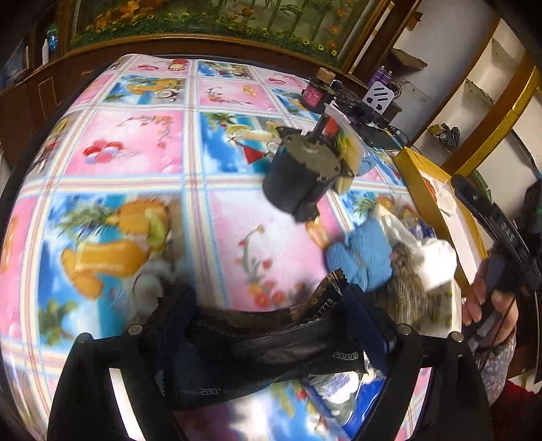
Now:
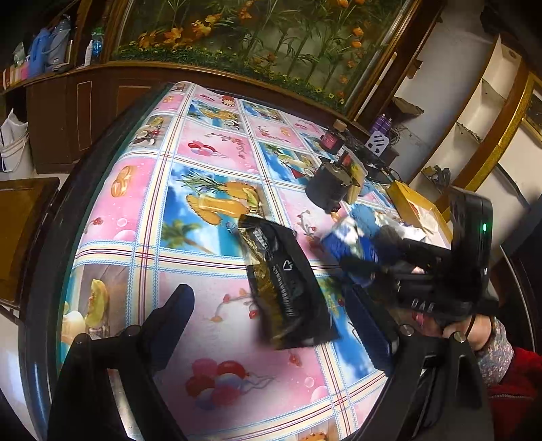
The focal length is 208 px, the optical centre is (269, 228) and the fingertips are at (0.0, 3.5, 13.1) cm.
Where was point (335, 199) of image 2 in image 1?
[310, 201]
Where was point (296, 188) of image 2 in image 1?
[246, 182]
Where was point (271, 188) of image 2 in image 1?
[197, 196]
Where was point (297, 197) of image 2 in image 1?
[245, 202]
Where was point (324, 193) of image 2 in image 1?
[292, 191]
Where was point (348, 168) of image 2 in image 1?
[333, 142]
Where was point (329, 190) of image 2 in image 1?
[297, 188]
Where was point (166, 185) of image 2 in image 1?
[41, 240]
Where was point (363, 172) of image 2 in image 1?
[358, 147]
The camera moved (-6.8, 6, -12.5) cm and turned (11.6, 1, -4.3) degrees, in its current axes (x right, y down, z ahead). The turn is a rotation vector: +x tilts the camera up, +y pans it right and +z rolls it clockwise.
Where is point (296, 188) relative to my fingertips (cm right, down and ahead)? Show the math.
Same point in image 1: (246, 182)
Lens distortion: small
Without the rotation = (246, 182) rotated by (-11.6, -1, 4.3) degrees = (245, 223)
Shift in x = 245 − 296 = -51 px
Pixels from centre = 245 − 269 = -24 px
Depth = (focal length × move right − pixels from centre × move ahead) ÷ shift = (208 × (-6.8) − (-24) × (-12.5)) ÷ (-51) = (-1414.4 − 300) ÷ (-51) = -1714.4 ÷ (-51) = 33.6 cm
Right of the camera ≈ 4.4 cm
Down from the camera ≈ -6.6 cm
From the fingertips = (right, down, depth) − fingertips = (4.4, -6.6, 33.6) − (0.0, 3.5, 13.1) = (4.4, -10.1, 20.5) cm
Between the fingers? no
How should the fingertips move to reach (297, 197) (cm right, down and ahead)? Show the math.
Same point in image 1: (245, 202)
Lens distortion: small
Without the rotation = (245, 202) rotated by (-11.6, -1, 4.3) degrees = (242, 242)
Shift in x = 242 − 297 = -55 px
Pixels from centre = 242 − 269 = -27 px
Depth = (focal length × move right − pixels from centre × move ahead) ÷ shift = (208 × (-6.8) − (-27) × (-12.5)) ÷ (-55) = (-1414.4 − 337.5) ÷ (-55) = -1751.9 ÷ (-55) = 31.9 cm
Right of the camera = (x − centre x) × depth ÷ focal length = (297 − 269) × 31.9 ÷ 208 = 4.3 cm
Down from the camera = (y − centre y) × depth ÷ focal length = (197 − 228) × 31.9 ÷ 208 = -4.8 cm
From the fingertips = (right, down, depth) − fingertips = (4.3, -4.8, 31.9) − (0.0, 3.5, 13.1) = (4.3, -8.3, 18.8) cm
Between the fingers? no
